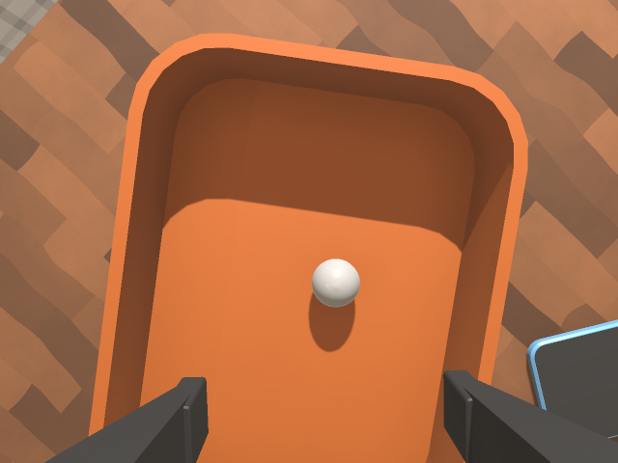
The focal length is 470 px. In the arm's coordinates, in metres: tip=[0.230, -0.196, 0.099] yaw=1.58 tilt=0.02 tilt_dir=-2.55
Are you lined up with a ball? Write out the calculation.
Ball: at (335, 283)
Where the gripper would land: (318, 298)
Error right in the picture ≈ 0.011 m
Error up in the picture ≈ 0.012 m
Picture right, in the arm's axes = (cos(yaw), sin(yaw)) = (cos(1.58), sin(1.58)) = (-0.009, 1.000)
Picture up, in the arm's axes = (-sin(yaw), cos(yaw)) = (-1.000, -0.009)
Move = error right × picture right + error up × picture up = 0.011 × (-0.009, 1.000) + 0.012 × (-1.000, -0.009) = (-0.012, 0.011) m
New position = tip + move = (0.230, -0.196) + (-0.012, 0.011) = (0.218, -0.185) m
Length of the move = √((-0.012)² + 0.011²) = 0.016 m
Lined up (within 0.02 m)? 0.016 < 0.02, so yes
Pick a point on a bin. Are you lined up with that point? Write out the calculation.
Bin: at (292, 198)
Where the gripper would land: (318, 298)
Error right in the picture ≈ -0.015 m
Error up in the picture ≈ 0.065 m
Picture right, in the arm's axes = (cos(yaw), sin(yaw)) = (cos(1.58), sin(1.58)) = (-0.009, 1.000)
Picture up, in the arm's axes = (-sin(yaw), cos(yaw)) = (-1.000, -0.009)
Move = error right × picture right + error up × picture up = -0.015 × (-0.009, 1.000) + 0.065 × (-1.000, -0.009) = (-0.065, -0.016) m
New position = tip + move = (0.230, -0.196) + (-0.065, -0.016) = (0.165, -0.212) m
Length of the move = √((-0.065)² + (-0.016)²) = 0.067 m
Lined up (within 0.02 m)? 0.067 ≥ 0.02, so no
